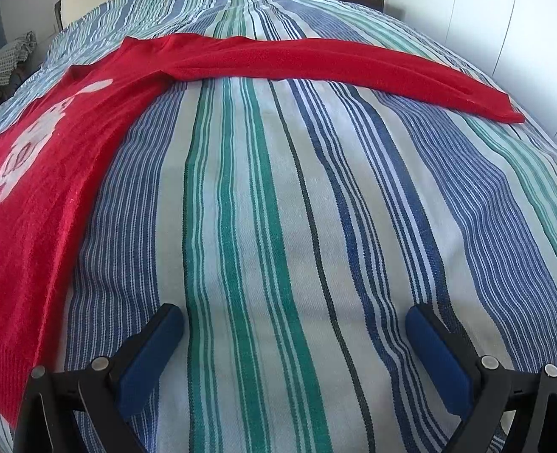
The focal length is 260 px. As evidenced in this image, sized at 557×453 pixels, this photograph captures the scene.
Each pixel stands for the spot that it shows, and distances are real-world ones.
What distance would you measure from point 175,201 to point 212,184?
0.02 meters

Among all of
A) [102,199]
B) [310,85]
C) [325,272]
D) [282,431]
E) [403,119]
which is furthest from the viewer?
[310,85]

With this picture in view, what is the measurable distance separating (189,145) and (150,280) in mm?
85

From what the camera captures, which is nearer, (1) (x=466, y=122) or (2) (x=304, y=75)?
(1) (x=466, y=122)

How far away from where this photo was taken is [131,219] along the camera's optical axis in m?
0.11

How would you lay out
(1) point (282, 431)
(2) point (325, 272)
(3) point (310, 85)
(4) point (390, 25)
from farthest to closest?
1. (4) point (390, 25)
2. (3) point (310, 85)
3. (2) point (325, 272)
4. (1) point (282, 431)

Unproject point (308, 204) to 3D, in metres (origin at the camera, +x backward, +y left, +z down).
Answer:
(-0.113, -0.013, -0.010)

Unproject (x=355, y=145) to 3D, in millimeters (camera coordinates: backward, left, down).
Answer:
(-133, -41, -44)

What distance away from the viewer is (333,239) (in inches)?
4.06

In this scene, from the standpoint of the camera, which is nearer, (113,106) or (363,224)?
(363,224)

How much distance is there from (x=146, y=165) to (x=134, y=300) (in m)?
0.08

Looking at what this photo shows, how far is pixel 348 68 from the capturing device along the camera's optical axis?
0.589 feet

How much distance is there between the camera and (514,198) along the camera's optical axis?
0.10 meters

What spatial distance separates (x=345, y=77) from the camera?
179mm

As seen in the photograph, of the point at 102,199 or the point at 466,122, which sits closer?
the point at 102,199

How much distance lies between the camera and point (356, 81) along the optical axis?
0.18 m

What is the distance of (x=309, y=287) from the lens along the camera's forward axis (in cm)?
9.3

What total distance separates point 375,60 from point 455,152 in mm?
110

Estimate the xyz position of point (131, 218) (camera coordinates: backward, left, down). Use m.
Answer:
(-0.114, 0.072, -0.004)

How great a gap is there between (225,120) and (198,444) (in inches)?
6.71

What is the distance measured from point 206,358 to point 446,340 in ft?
0.27

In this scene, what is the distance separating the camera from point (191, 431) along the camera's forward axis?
6.5cm

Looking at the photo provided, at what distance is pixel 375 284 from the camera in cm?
9.2
